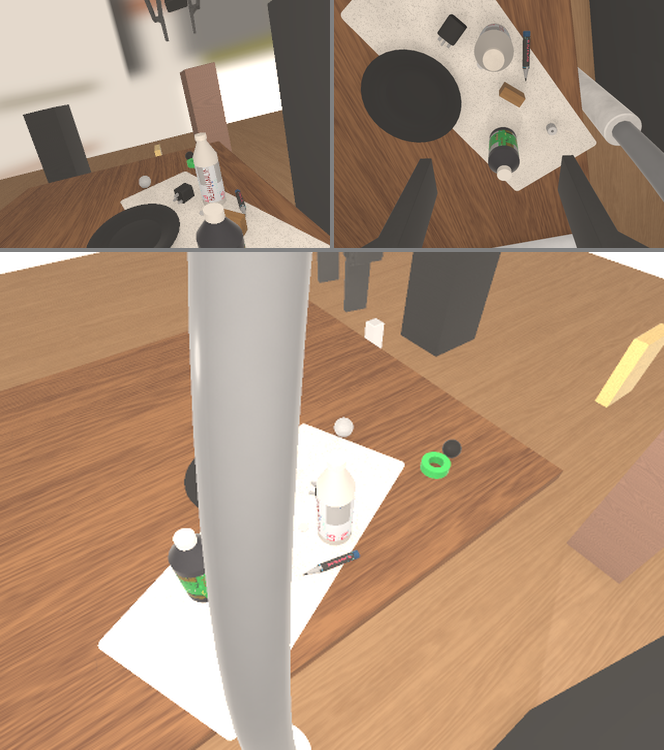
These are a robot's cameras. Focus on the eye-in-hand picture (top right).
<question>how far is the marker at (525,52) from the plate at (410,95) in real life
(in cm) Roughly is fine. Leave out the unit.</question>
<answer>28</answer>
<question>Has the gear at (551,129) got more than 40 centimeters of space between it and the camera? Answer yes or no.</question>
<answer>yes</answer>
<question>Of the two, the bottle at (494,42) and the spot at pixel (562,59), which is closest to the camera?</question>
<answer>bottle at (494,42)</answer>
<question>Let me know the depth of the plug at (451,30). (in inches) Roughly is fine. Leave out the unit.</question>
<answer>18</answer>
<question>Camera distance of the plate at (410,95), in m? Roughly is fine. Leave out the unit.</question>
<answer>0.55</answer>
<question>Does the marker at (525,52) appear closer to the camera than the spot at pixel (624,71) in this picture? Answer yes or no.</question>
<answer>yes</answer>
